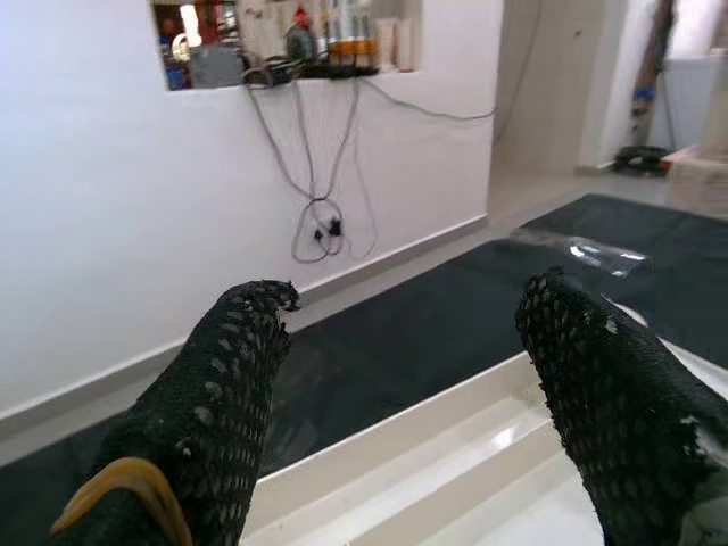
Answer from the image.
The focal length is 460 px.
distance from camera to the point at (184,402) - 0.063 meters
less depth (the point at (421,304) vs the point at (528,428)) - the point at (528,428)
the point at (631,424) camera distance - 0.064 meters
depth margin the point at (263,68) over the point at (193,491) - 1.224 meters
the point at (507,521) depth (from camera) - 0.241 meters
the point at (263,68) to the point at (184,402) straight line - 1.375 meters
3D dist the point at (631,424) to the point at (421,304) - 0.396 meters
